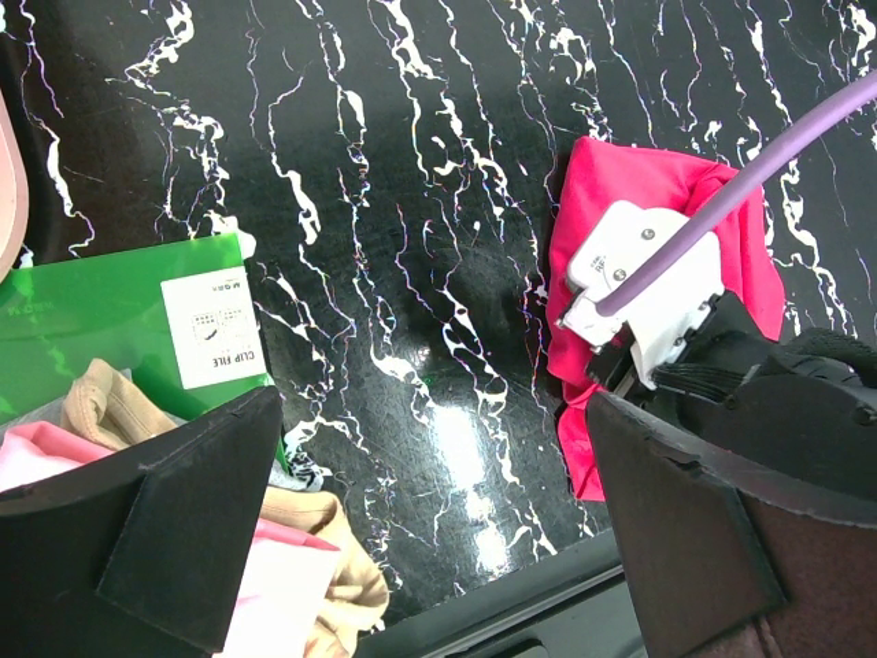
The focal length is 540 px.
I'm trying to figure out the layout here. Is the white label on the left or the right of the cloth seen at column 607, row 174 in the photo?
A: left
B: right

A

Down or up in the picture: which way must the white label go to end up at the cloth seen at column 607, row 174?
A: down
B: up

B

